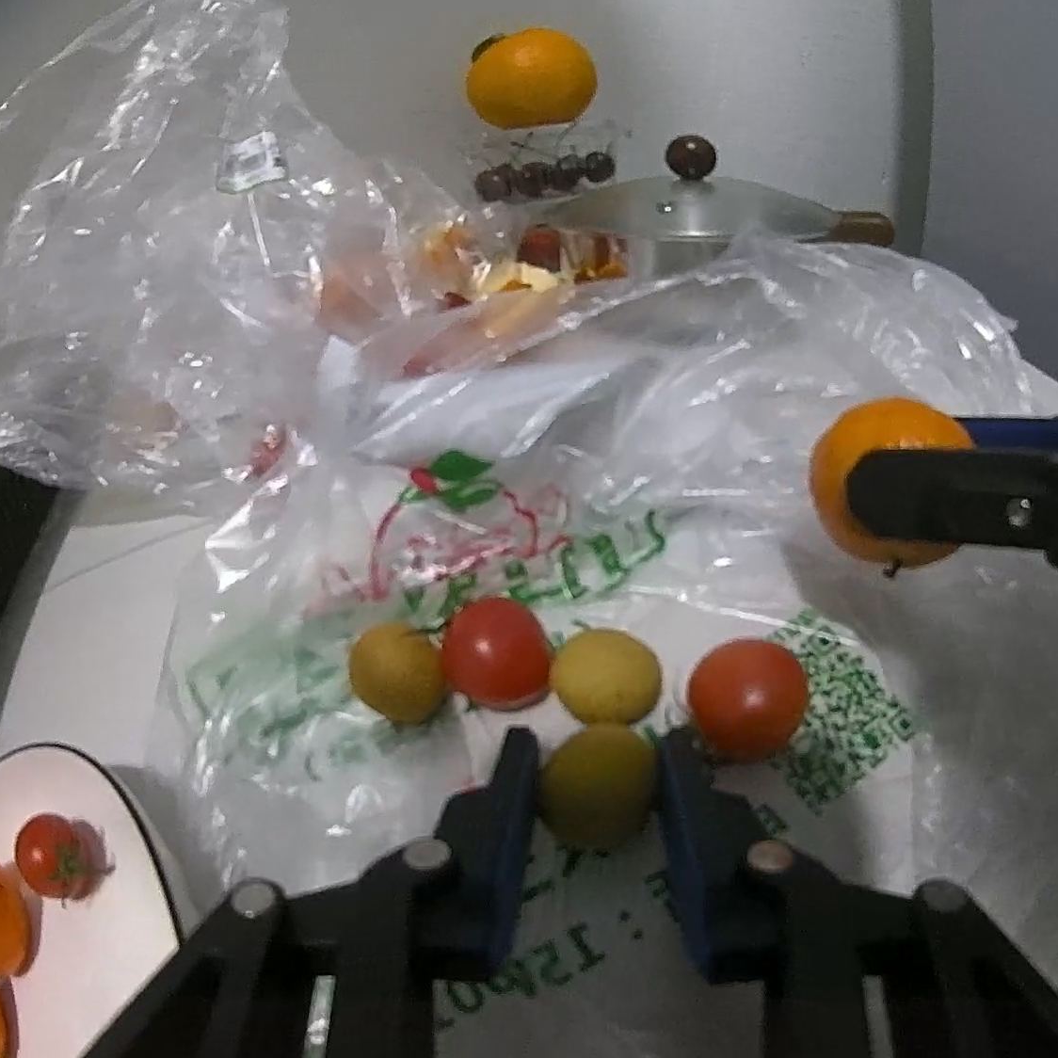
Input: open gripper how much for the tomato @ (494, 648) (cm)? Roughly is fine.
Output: 3
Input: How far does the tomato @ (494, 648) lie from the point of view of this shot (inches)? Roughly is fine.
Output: 5
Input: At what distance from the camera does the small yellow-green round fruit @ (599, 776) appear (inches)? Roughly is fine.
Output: 4
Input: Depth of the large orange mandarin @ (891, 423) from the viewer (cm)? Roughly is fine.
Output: 11
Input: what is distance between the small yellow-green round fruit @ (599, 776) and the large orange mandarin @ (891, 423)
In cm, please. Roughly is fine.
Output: 10
